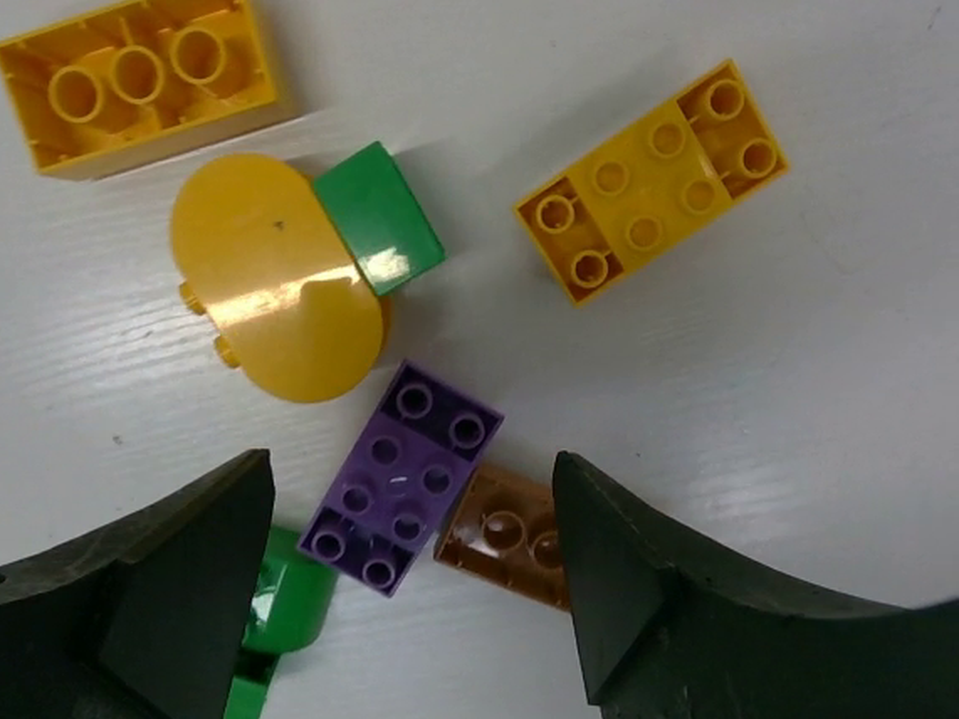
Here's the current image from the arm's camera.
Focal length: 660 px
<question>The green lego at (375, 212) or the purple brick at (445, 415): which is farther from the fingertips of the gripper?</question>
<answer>green lego</answer>
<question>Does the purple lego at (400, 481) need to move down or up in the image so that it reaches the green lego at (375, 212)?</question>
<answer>up</answer>
